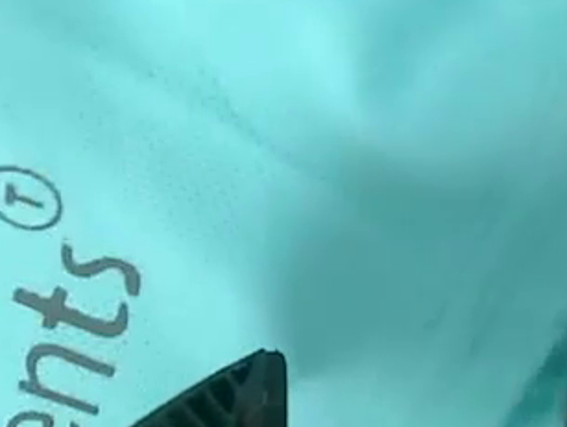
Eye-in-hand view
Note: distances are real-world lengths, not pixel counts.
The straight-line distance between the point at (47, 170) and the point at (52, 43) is 2.1 centimetres.
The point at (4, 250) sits 14.9 centimetres from the camera.
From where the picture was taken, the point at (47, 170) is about 14.4 centimetres away.
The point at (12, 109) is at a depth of 14.1 centimetres.
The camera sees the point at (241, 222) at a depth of 14.2 centimetres.
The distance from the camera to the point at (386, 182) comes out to 13.5 centimetres.
